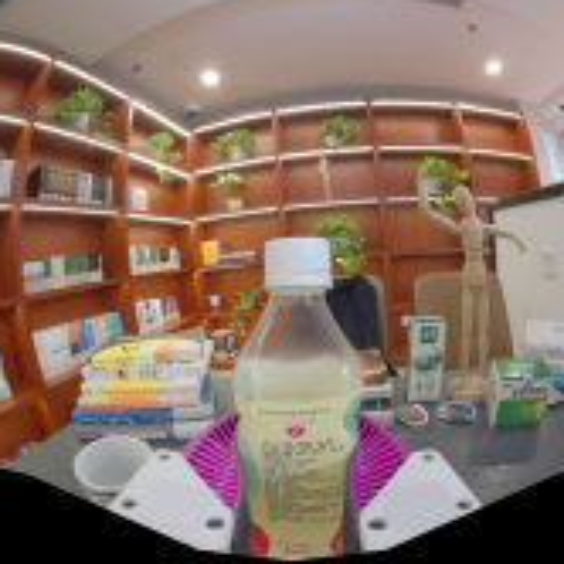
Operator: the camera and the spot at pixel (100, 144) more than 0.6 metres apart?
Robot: Yes
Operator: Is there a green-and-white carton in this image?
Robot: Yes
